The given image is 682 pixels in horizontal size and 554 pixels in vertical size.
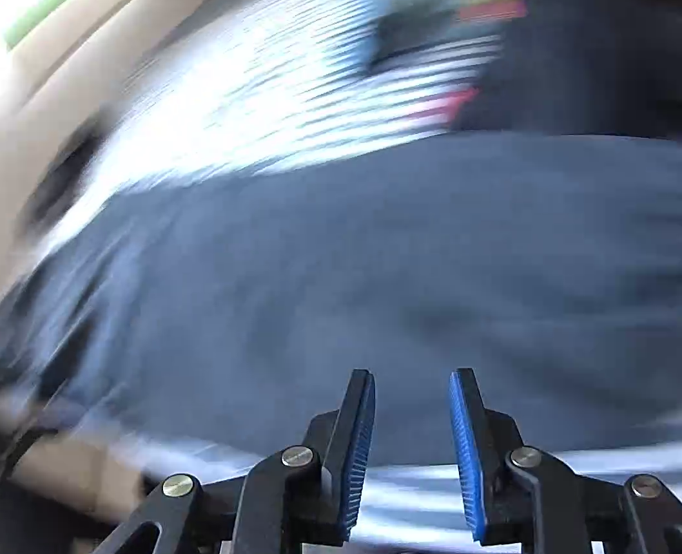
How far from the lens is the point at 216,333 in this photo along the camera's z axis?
301 mm

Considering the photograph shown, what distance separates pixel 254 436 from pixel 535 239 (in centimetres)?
21.4

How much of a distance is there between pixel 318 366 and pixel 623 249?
19.3 centimetres

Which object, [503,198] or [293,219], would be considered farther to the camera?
[293,219]

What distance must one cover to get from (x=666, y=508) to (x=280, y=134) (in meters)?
0.40

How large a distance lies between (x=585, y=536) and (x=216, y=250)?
0.34m

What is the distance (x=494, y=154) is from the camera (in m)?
0.25

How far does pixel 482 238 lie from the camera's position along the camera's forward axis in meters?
0.23

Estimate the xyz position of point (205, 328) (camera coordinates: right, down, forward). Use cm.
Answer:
(-11.0, 4.1, 30.9)

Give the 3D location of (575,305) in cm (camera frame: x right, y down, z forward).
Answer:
(12.1, 1.5, 18.3)

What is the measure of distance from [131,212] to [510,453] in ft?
1.61

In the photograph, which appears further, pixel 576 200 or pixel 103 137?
pixel 103 137

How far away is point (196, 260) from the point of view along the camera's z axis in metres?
0.34

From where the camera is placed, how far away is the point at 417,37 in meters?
0.34

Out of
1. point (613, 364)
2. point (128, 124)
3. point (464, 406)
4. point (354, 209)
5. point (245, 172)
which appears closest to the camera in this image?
point (464, 406)

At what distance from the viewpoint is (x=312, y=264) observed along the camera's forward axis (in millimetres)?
284

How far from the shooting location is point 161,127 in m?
0.56

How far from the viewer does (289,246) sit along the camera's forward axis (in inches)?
11.88

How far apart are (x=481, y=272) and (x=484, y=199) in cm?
5.1

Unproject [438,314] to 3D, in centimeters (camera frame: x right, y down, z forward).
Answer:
(5.6, 2.2, 22.5)

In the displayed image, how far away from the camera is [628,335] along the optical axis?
0.538 feet

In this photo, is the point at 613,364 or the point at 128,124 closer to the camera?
the point at 613,364

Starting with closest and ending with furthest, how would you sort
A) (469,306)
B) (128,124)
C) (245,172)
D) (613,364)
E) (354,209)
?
(613,364), (469,306), (354,209), (245,172), (128,124)
